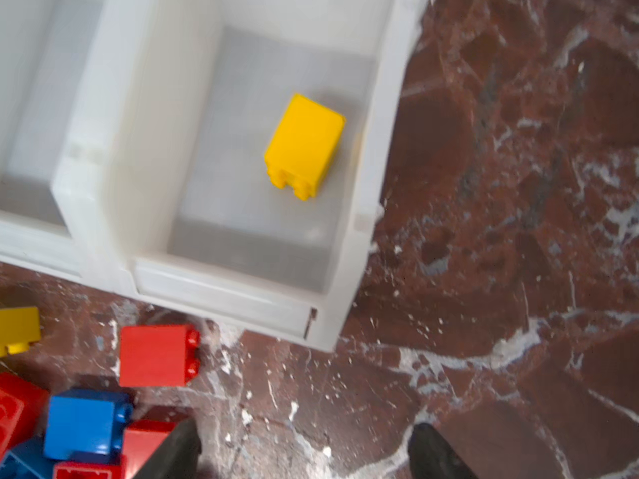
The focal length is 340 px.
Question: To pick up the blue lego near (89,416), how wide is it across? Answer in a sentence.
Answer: The estimated width of the blue lego near (89,416) is 4.2 centimetres.

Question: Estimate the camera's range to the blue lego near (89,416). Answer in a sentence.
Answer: The photo places the blue lego near (89,416) at a depth of 19.3 centimetres.

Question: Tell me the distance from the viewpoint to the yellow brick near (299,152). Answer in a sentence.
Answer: The yellow brick near (299,152) is at a depth of 18.2 centimetres.

